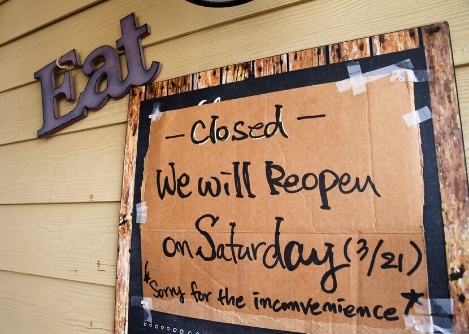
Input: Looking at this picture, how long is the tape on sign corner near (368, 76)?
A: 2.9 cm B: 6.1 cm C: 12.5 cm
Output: C
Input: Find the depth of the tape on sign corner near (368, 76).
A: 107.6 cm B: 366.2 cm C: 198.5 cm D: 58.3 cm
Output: D
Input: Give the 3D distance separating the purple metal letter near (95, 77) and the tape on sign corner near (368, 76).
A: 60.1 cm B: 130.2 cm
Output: A
